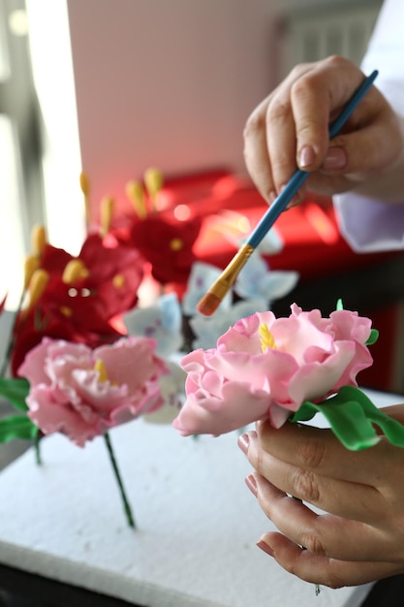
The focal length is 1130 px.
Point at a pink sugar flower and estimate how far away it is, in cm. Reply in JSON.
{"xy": [270, 369], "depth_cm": 49.5}
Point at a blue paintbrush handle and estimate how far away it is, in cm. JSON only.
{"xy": [305, 175], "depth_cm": 73.7}
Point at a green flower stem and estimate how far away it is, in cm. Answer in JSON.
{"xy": [119, 482], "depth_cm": 70.0}
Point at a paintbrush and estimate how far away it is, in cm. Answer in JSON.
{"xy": [272, 213], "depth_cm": 66.0}
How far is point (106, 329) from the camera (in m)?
0.758
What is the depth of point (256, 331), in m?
0.528
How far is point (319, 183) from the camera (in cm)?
84.8
